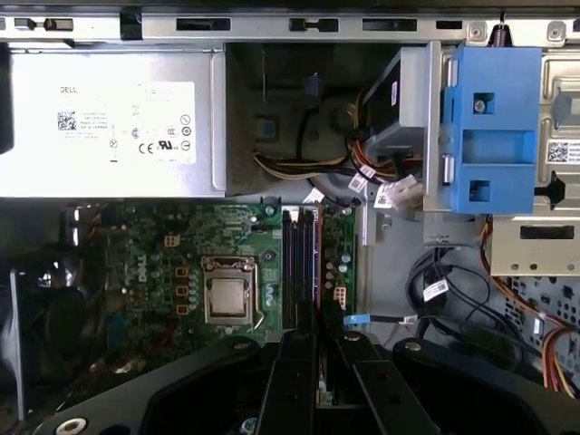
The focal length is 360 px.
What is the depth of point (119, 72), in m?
0.189
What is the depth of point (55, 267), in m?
0.236
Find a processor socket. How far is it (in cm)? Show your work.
Pixel: (230, 276)
Edges: (228, 257), (233, 324)
Size in pixels = √((233 - 228)² + (324 - 257)²) = 67 px
Physical size ≈ 6.6 cm
Depth = focal length · physical size / size in pixels = 360 · 6.6 / 67 = 35.5 cm
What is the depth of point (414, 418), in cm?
7.4
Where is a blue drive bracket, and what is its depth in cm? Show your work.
Pixel: (492, 103)
Edges: (486, 213), (493, 48)
Size in pixels = √((493 - 486)² + (213 - 48)²) = 165 px
Physical size ≈ 8.1 cm
Depth = focal length · physical size / size in pixels = 360 · 8.1 / 165 = 17.7 cm
